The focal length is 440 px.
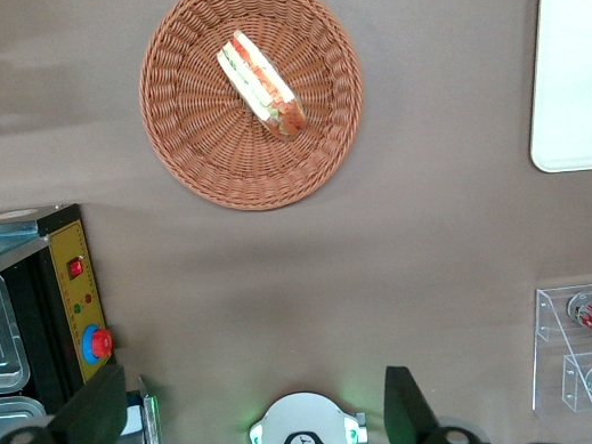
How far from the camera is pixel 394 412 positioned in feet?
0.436

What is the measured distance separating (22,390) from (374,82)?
65.9 centimetres

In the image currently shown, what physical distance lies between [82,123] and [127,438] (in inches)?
19.32

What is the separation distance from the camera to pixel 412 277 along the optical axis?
0.700 m

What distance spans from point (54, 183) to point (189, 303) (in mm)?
275

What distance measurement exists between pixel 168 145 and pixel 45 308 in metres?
0.267

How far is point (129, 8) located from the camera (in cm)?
60.5

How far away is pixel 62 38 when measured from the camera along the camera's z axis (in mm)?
614

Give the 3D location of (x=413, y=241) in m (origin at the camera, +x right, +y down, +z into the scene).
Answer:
(0.182, 0.030, 0.686)

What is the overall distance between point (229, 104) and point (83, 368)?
425mm

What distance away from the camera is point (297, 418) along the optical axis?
68.2 centimetres

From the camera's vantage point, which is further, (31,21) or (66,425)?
(31,21)

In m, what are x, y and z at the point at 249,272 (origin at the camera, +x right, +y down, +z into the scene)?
(-0.074, 0.079, 0.697)

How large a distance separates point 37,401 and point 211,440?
303mm

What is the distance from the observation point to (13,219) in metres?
0.575

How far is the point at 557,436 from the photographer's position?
30.35 inches

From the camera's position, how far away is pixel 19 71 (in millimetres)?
624

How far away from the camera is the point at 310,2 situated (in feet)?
1.815

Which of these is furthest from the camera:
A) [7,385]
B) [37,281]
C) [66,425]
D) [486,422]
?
[486,422]

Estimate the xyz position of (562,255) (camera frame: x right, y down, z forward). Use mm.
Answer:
(418, 52, 692)

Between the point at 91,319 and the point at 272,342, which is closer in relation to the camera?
the point at 91,319

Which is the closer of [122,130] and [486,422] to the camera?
[122,130]

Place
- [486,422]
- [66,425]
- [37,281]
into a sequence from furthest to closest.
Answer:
1. [486,422]
2. [37,281]
3. [66,425]
